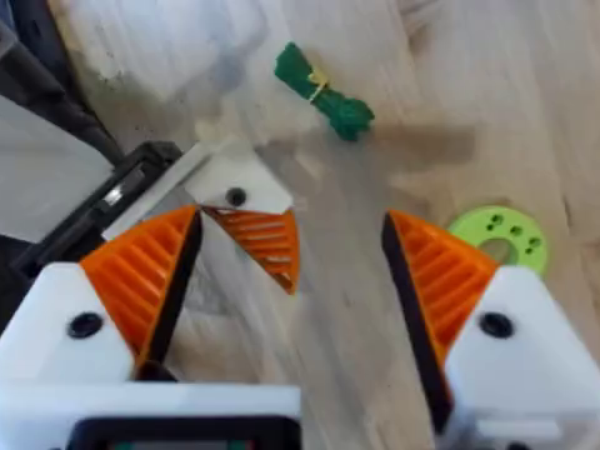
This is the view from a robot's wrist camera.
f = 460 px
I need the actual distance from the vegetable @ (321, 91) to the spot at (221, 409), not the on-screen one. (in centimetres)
32.4 centimeters
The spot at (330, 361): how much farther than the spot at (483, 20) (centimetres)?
6.7 centimeters
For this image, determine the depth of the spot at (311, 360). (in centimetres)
46.2 centimeters
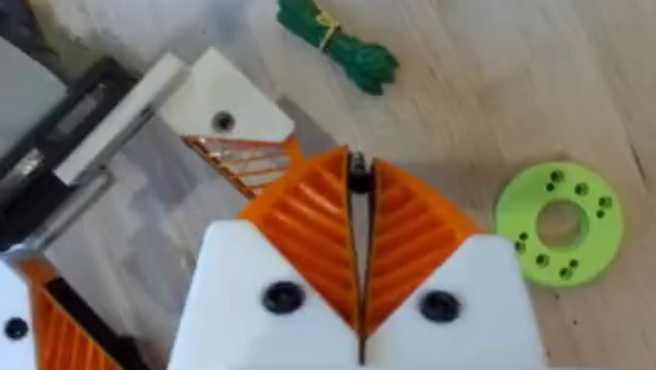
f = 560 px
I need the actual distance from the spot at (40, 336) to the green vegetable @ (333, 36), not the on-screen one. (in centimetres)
26.5 centimeters
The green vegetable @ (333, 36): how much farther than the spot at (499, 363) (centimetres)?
28.6 centimeters
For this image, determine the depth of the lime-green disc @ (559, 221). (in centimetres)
42.0 centimeters
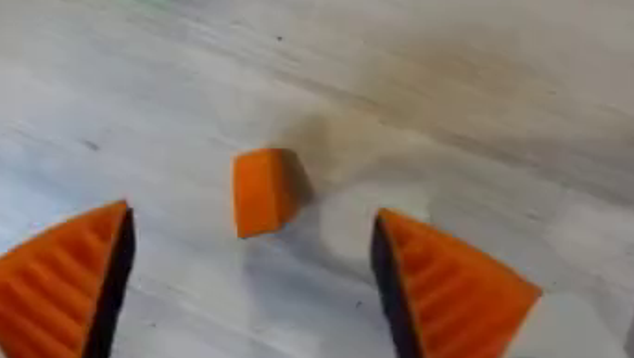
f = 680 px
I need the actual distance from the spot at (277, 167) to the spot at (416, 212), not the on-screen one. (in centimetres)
9.0 centimeters
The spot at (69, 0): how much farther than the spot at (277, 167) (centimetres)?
5.6 centimeters
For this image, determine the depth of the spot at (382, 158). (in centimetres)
39.0 centimeters
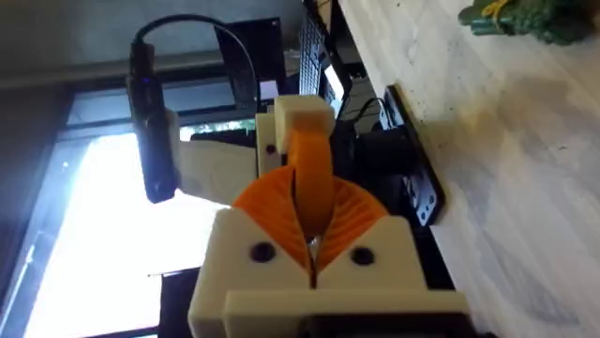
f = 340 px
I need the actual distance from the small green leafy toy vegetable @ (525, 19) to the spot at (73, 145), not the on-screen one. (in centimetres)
362.5 centimeters
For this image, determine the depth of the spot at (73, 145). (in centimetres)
308.1 centimeters
